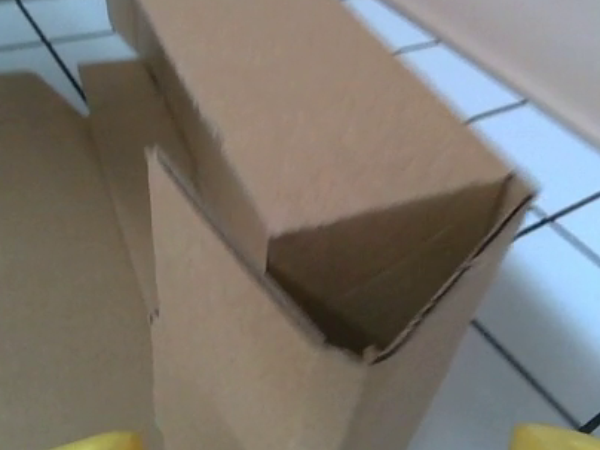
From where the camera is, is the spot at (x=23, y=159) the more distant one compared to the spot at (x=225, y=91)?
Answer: yes
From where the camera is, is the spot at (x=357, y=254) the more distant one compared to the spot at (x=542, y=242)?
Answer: no
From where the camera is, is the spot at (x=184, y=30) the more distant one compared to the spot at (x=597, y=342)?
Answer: no
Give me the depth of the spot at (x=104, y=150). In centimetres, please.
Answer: 33.9 cm
